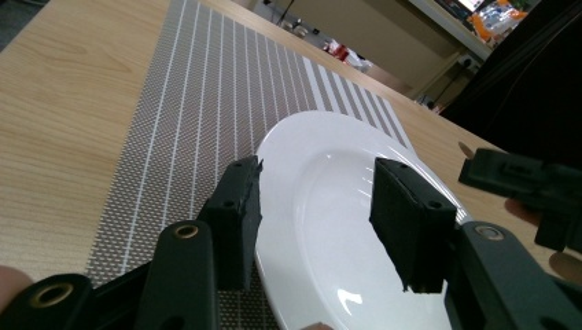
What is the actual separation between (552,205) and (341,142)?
5.63 inches

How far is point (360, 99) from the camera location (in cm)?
37.1

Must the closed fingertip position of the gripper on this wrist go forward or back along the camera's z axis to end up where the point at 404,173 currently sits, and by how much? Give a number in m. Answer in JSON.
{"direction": "back", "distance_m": 0.022}

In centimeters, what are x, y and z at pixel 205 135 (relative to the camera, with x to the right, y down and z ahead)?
(-5.5, -1.9, 19.1)

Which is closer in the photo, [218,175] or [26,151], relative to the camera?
[26,151]

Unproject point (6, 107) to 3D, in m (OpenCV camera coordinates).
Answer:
(-0.129, -0.026, 0.134)

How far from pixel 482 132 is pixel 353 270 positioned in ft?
4.77

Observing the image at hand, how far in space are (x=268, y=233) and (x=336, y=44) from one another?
2.22 m

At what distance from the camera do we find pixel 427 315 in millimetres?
190

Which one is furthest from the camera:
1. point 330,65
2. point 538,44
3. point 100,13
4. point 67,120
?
point 538,44

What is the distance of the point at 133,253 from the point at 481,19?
222.8cm

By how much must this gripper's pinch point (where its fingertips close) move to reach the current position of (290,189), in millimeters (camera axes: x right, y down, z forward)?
(-10, 6, 51)

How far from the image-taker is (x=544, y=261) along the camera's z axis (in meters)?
0.38

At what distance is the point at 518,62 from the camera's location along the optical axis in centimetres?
122.2

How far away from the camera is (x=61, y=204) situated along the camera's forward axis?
0.404ft

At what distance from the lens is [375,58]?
1.89m

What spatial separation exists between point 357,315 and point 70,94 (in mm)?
196

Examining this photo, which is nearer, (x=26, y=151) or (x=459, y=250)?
(x=459, y=250)

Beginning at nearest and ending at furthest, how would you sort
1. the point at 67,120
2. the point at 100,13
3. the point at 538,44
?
the point at 67,120, the point at 100,13, the point at 538,44

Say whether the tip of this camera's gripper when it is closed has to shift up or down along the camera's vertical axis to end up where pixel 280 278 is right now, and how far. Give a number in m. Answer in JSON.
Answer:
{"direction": "down", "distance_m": 0.032}

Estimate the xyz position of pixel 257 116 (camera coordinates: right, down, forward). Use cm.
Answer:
(-2.6, -3.8, 23.3)

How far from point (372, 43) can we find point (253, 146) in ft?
6.14

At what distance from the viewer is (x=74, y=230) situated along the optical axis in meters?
0.12

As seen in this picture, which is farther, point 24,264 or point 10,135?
point 10,135

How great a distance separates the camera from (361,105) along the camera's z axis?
36.3 cm

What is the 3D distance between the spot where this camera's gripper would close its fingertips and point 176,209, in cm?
7.8

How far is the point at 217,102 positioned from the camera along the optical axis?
21.8 cm
